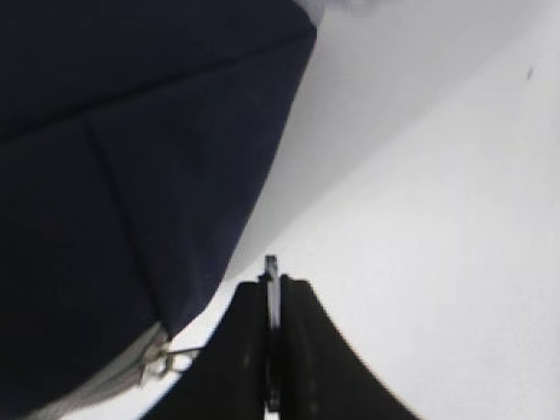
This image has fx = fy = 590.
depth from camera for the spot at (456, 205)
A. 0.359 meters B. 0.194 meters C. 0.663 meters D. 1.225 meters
B. 0.194 meters
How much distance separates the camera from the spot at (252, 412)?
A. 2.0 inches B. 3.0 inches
B. 3.0 inches
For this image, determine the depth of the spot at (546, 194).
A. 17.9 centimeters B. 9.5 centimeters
A. 17.9 centimeters
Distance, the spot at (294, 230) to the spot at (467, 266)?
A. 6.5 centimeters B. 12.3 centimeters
A. 6.5 centimeters
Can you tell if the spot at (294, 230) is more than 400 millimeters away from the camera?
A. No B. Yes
A. No
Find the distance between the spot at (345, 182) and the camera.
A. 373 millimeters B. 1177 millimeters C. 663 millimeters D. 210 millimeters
D. 210 millimeters
